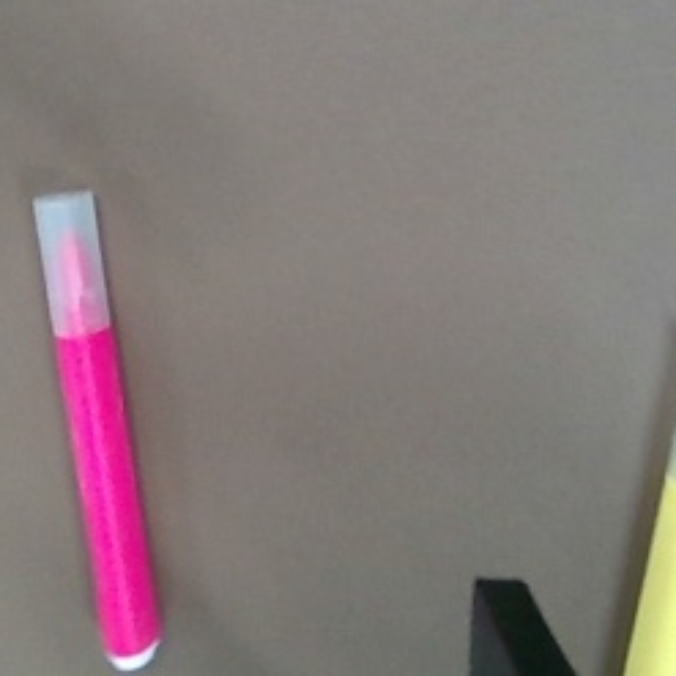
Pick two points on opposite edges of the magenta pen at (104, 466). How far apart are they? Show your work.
Physical size ≈ 13.1 cm
Endpoints: (61, 196), (136, 666)
Apparent size = sqrt((136 - 61)^2 + (666 - 196)^2) = 476 px
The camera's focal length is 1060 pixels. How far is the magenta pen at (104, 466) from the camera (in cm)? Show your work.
Distance = focal length * physical size / apparent size = 1060 * 13.1 / 476 = 29.2 cm
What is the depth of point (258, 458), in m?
0.28
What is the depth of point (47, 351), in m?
0.29
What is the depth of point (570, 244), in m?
0.26
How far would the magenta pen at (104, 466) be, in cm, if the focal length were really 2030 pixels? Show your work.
Distance = focal length * physical size / apparent size = 2030 * 13.1 / 476 = 55.9 cm
